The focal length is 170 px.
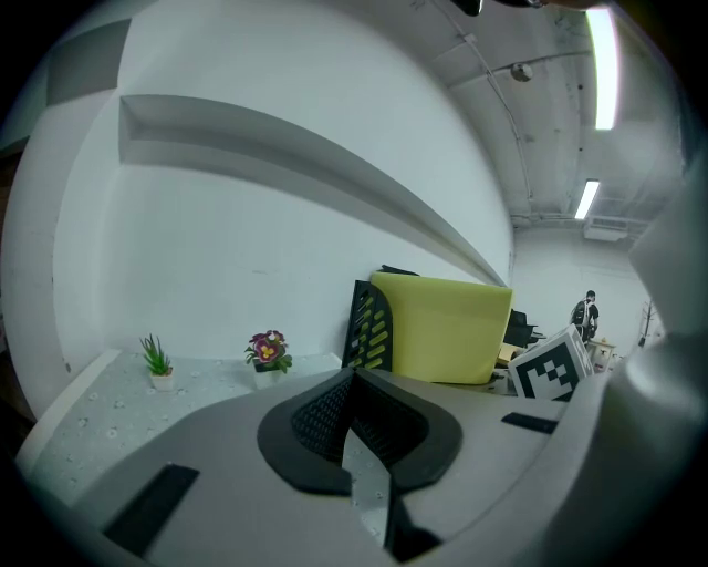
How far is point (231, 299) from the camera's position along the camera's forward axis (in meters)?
0.462

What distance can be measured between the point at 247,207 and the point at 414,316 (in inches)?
22.40

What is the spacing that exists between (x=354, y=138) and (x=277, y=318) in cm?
68.5

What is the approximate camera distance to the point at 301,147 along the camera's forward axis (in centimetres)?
46.1

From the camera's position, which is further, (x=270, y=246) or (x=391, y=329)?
(x=270, y=246)

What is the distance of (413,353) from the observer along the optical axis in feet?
0.756

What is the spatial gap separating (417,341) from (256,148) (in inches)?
28.81

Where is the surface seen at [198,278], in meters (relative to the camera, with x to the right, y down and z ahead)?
(-0.470, -0.019, 0.399)

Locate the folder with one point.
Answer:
(447,331)

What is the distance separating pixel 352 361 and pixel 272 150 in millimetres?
713

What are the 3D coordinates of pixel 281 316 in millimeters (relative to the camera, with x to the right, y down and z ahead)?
(-257, 111, 561)

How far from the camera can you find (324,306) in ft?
2.163

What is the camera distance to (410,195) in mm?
685

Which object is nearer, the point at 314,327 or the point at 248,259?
the point at 248,259

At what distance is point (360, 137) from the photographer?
0.481 meters

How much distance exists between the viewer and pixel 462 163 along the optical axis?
102.7cm

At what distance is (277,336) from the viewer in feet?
1.214

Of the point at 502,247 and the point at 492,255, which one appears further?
the point at 502,247

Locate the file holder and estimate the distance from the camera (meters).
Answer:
(367, 325), 0.297 meters
